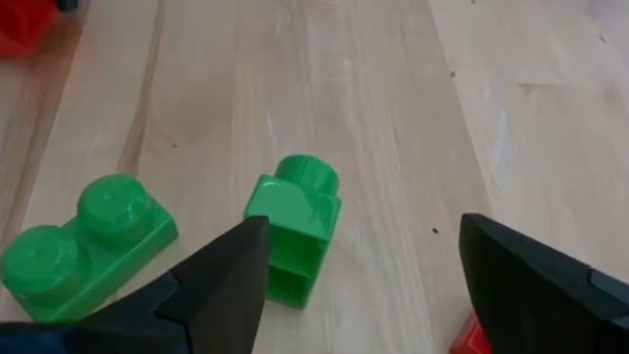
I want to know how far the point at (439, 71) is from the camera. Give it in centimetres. 29 centimetres
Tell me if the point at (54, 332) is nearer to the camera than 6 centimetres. yes
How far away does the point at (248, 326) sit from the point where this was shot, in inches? 4 inches
